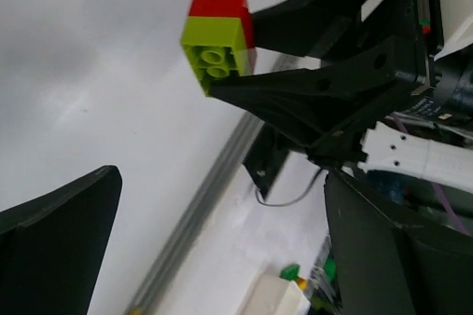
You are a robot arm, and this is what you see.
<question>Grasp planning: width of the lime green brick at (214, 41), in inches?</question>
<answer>1.4 inches</answer>
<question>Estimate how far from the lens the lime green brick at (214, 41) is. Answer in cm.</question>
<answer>20.0 centimetres</answer>
